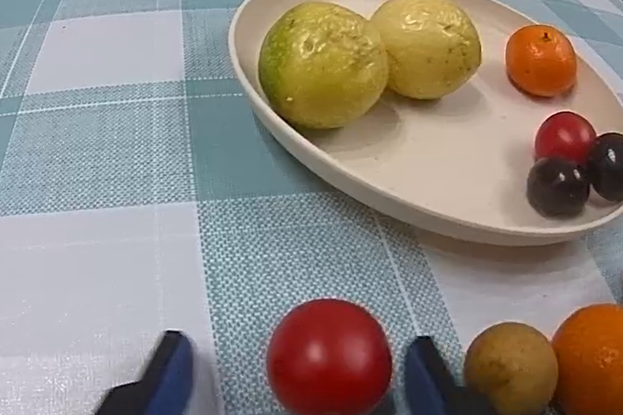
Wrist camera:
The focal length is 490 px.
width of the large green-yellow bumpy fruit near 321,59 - 4.5 centimeters
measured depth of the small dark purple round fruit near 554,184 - 16.3 centimeters
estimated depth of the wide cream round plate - 18.7 centimeters
